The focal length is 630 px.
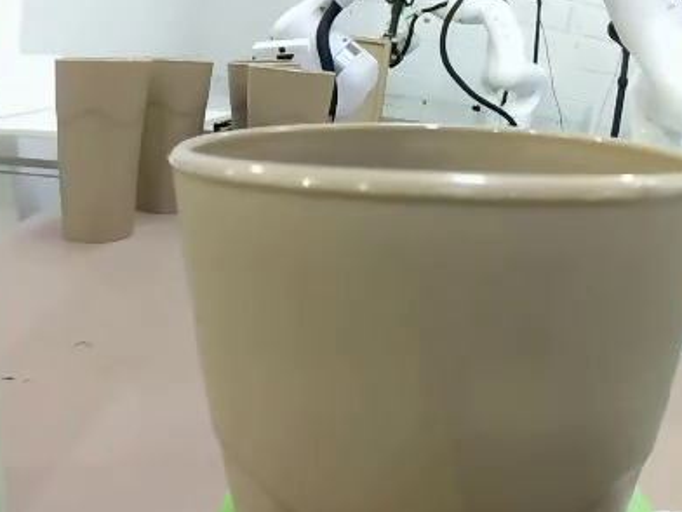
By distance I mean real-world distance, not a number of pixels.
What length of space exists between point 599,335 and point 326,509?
0.039 metres

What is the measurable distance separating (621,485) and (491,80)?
2.052 meters

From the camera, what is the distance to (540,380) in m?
0.063

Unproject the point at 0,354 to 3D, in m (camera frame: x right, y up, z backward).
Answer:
(-0.200, -0.056, -0.331)

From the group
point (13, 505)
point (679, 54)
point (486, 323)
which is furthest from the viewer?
point (679, 54)

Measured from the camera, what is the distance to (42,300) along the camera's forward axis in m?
0.410

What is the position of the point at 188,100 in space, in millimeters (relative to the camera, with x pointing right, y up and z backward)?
(-153, 157, -611)

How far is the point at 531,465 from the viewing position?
6.8 cm

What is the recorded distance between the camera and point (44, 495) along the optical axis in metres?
0.229

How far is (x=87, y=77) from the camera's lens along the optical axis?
1.577 feet

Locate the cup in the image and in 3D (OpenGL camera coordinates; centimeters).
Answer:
(444, 357), at (1.0, -1.0, -6.2)

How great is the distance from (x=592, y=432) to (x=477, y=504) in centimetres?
1.6

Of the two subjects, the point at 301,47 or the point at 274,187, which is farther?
the point at 301,47

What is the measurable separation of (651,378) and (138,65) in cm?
51.4

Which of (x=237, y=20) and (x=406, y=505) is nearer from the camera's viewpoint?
(x=406, y=505)

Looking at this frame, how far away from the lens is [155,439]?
0.919 feet

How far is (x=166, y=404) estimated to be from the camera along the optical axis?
31.0cm

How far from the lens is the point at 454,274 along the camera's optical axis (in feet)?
0.193
